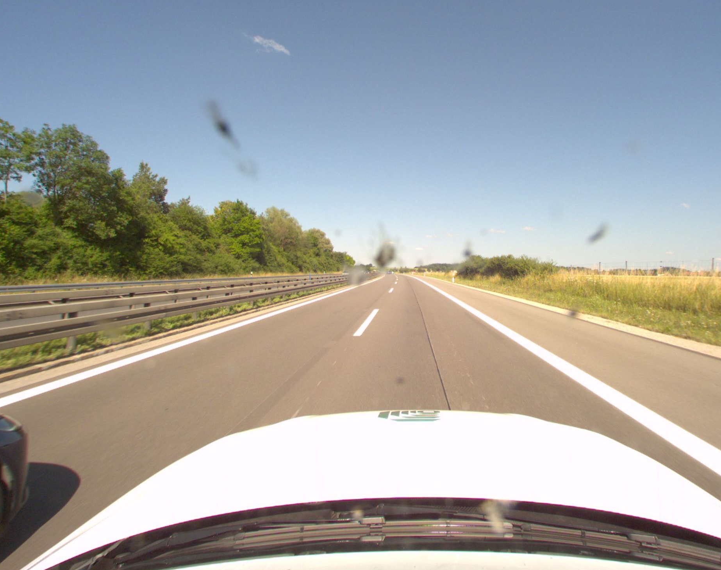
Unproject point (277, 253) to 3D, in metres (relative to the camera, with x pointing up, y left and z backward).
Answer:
(6.23, 15.99, -77.79)

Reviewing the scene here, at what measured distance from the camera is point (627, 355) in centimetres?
607

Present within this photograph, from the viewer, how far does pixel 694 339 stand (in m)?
7.84

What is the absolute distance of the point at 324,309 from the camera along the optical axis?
15213 mm

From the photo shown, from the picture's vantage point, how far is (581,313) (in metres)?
12.5

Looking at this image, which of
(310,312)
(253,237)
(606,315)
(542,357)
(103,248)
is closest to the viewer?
(542,357)

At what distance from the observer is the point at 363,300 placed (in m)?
19.7

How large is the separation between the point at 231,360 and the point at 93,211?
103 ft

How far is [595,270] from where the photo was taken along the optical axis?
61.4 feet

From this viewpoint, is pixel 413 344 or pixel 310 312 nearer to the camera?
pixel 413 344

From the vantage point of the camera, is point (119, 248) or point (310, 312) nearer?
point (310, 312)

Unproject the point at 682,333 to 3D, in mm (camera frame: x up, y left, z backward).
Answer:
(-1150, -7710, -8271)

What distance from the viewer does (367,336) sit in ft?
28.6

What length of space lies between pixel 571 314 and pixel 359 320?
7011 millimetres

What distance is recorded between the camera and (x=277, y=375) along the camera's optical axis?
5733mm

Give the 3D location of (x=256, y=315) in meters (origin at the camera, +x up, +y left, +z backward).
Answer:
(-1.02, 3.51, -13.79)

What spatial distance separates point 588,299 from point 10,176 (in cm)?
3694

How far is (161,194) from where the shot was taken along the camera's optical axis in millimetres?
47092

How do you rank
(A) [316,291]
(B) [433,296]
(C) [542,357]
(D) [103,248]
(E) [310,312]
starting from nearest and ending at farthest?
(C) [542,357], (E) [310,312], (B) [433,296], (A) [316,291], (D) [103,248]

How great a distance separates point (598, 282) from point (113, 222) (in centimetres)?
3536

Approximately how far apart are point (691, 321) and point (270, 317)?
12.7 m

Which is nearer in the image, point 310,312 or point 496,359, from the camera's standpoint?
point 496,359

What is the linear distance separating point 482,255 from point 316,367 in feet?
163
